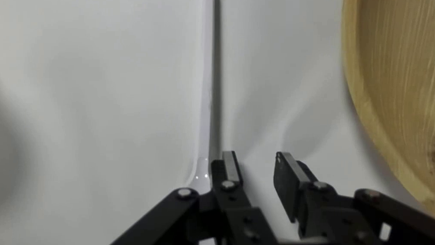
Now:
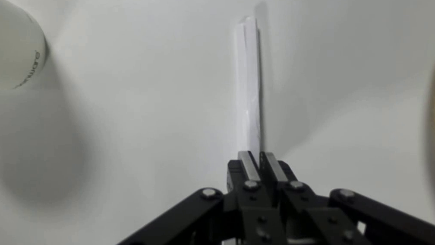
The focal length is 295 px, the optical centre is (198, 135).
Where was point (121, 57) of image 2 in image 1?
[39, 46]
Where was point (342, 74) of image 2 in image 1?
[258, 38]
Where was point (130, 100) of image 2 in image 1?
[55, 89]
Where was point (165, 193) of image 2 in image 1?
[103, 180]
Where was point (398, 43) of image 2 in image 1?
[308, 0]
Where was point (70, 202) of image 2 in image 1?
[12, 200]
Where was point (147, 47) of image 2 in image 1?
[63, 33]
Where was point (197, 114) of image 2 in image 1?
[123, 95]
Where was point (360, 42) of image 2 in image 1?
[271, 3]
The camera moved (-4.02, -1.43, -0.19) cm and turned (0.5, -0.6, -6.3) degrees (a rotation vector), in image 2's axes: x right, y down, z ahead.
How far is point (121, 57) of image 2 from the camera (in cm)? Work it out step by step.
In image 1: (39, 46)
Lens distortion: small
With the camera's turn undone = (39, 46) rotated by (-0.5, 0.6, 6.3) degrees = (54, 33)
Shift in x = 54 - 121 = -67 px
Pixels from centre = 54 - 198 = -144 px
Depth = (focal length · move right - pixels from centre · move ahead) / shift = (295 · (-4.02) - (-144) · (-0.19)) / (-67) = (-1185.9 - 27.36) / (-67) = -1213.26 / (-67) = 18.1 cm
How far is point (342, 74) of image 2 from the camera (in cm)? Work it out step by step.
In image 1: (258, 38)
Lens distortion: small
With the camera's turn undone = (258, 38) rotated by (-0.5, 0.6, 6.3) degrees = (271, 48)
Shift in x = 271 - 342 = -71 px
Pixels from centre = 271 - 198 = 73 px
Depth = (focal length · move right - pixels from centre · move ahead) / shift = (295 · (-4.02) - 73 · (-0.19)) / (-71) = (-1185.9 - (-13.87)) / (-71) = -1172.03 / (-71) = 16.5 cm
